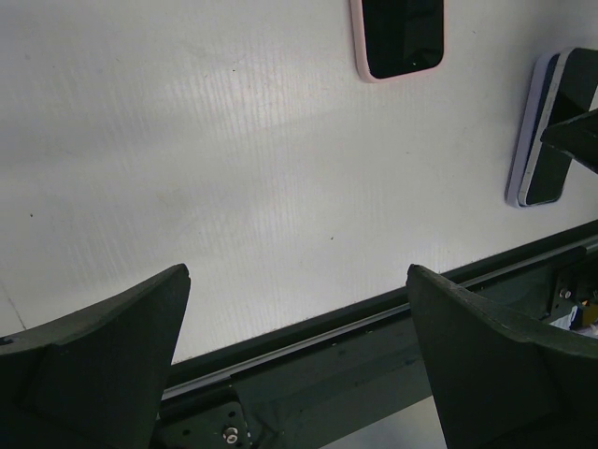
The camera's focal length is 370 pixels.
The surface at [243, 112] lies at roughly 24.8 centimetres from the camera.
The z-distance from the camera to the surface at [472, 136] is 33.4 centimetres.
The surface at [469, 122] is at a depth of 32.7 centimetres.
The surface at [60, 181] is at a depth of 22.1 centimetres.
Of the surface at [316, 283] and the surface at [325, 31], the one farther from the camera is the surface at [316, 283].
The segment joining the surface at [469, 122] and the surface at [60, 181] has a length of 32.3 centimetres.
